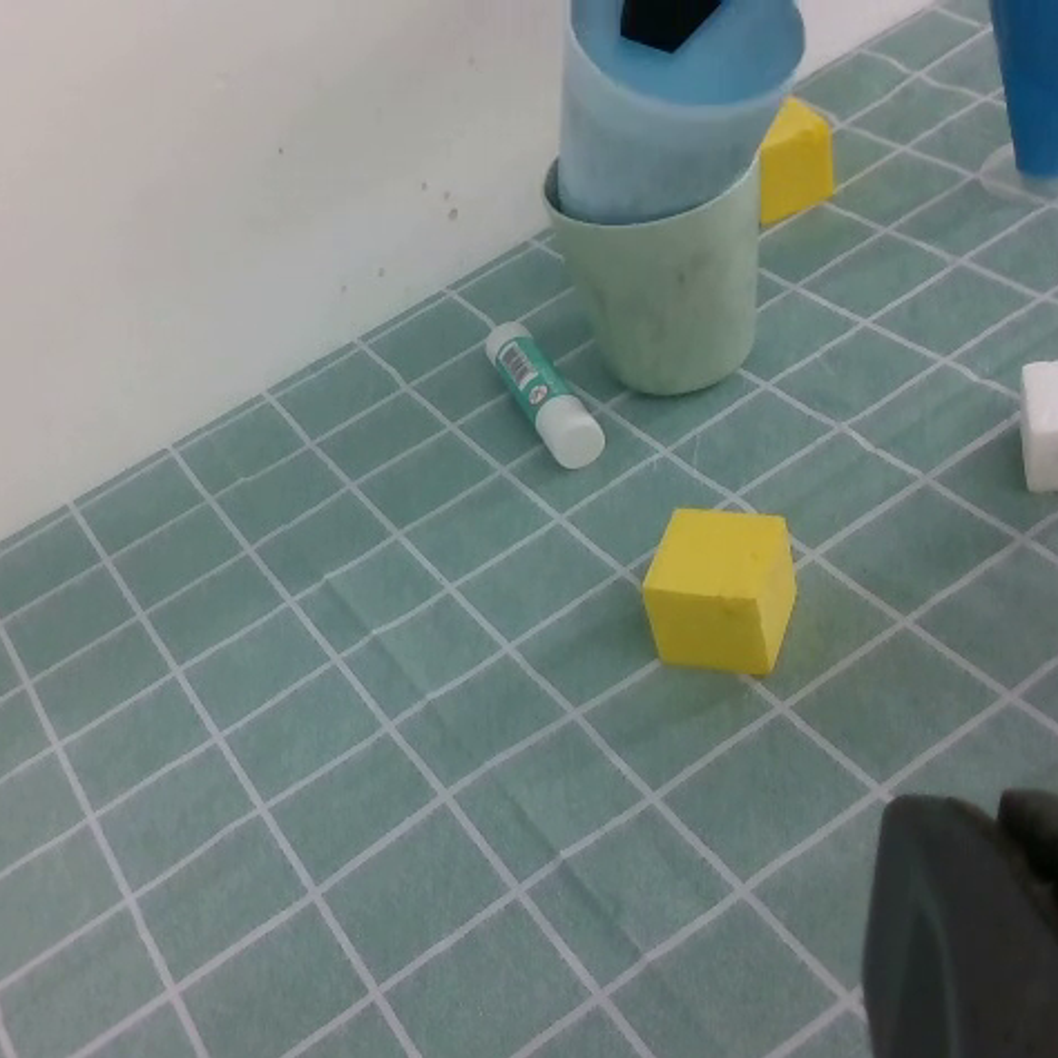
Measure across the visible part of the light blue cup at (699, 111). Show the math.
Actual span ≈ 6.8 cm
Endpoints: (563, 111), (775, 111)
Apparent span = 775 - 563 = 212 px
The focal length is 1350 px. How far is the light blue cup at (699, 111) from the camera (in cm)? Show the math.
Distance from the camera = focal length * actual span / apparent span = 1350 * 6.8 / 212 = 43.3 cm
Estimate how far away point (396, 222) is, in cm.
60.0
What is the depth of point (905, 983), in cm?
10.4
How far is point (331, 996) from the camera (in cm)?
37.4
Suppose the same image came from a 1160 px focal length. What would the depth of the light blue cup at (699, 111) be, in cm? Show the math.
Distance from the camera = focal length * actual span / apparent span = 1160 * 6.8 / 212 = 37.2 cm
